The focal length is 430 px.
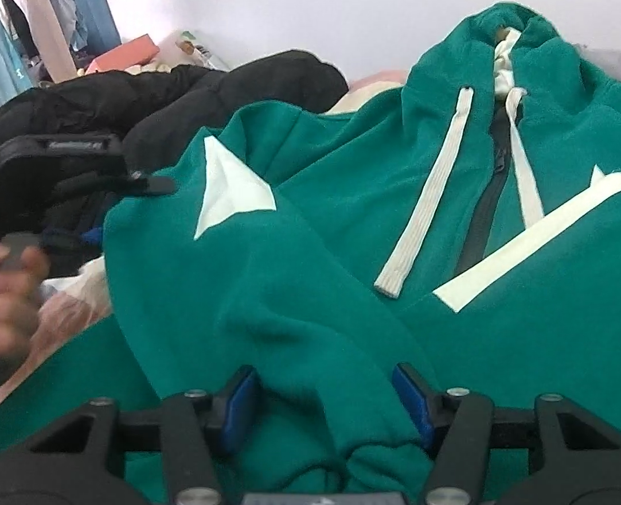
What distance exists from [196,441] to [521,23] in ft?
1.888

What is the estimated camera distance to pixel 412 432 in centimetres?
10.6

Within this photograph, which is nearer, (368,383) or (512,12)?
(368,383)

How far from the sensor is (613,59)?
36.3 centimetres

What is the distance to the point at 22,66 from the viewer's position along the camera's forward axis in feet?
3.811

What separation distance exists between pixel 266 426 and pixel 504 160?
0.254 m

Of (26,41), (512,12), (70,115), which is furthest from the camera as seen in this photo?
(26,41)

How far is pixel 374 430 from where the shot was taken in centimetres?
10.9

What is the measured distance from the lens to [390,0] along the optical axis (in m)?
1.376

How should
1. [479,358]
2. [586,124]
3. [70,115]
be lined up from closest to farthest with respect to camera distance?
[479,358] < [586,124] < [70,115]

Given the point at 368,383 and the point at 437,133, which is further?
the point at 437,133

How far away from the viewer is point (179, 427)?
7.9 centimetres

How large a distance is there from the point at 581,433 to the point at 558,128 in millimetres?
304

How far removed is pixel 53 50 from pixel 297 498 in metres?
1.611

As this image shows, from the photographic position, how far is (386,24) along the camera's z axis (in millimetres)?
1447

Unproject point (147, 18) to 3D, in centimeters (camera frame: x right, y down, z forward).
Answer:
(-82.4, -118.4, 177.8)

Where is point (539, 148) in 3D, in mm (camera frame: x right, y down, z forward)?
(173, -82, 283)

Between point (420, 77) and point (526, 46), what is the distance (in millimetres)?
151

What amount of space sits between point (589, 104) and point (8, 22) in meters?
1.725

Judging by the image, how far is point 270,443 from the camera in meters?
0.123

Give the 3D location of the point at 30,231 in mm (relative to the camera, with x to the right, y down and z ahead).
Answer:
(-179, -16, 228)

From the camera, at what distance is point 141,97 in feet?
2.156
